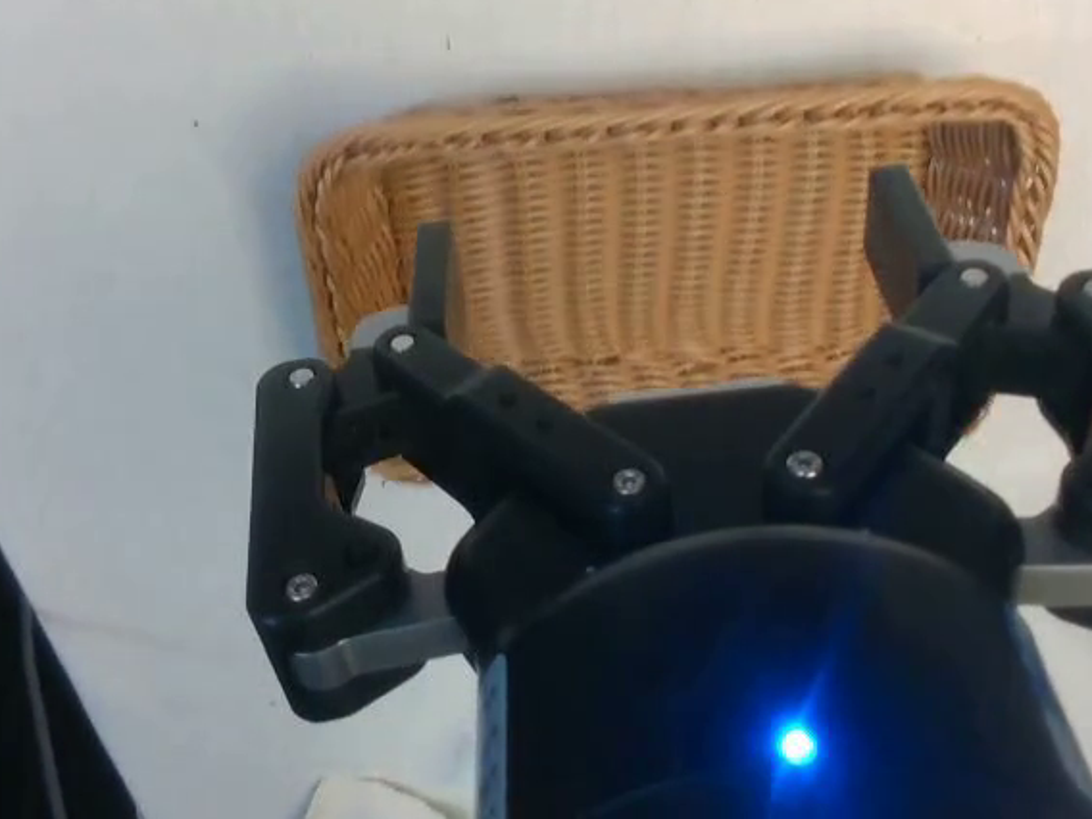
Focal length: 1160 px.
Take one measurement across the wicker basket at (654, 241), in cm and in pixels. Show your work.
True size ≈ 29.6 cm
Opposite edges: (309, 265), (1042, 225)
Apparent size = sqrt((1042 - 309)^2 + (265 - 225)^2) = 734 px
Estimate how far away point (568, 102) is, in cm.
48.6
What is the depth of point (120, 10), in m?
0.474
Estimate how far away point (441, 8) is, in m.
0.476
